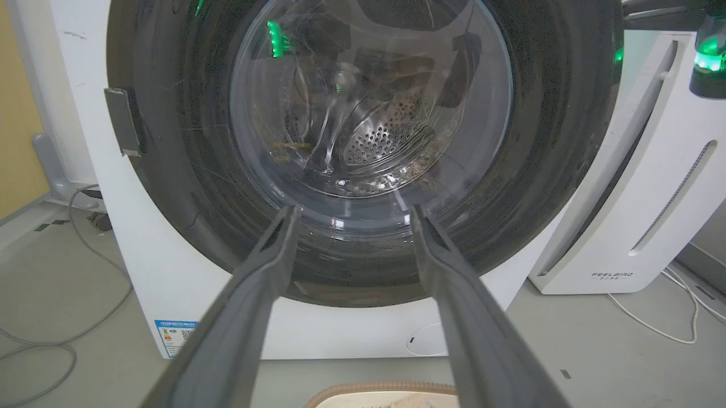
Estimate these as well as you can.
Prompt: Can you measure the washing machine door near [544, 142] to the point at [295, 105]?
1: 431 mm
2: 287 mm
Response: 2: 287 mm

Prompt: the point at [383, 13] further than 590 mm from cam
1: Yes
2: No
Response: 2: No

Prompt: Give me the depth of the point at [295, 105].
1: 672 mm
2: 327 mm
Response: 2: 327 mm

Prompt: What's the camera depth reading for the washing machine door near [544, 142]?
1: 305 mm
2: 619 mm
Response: 1: 305 mm

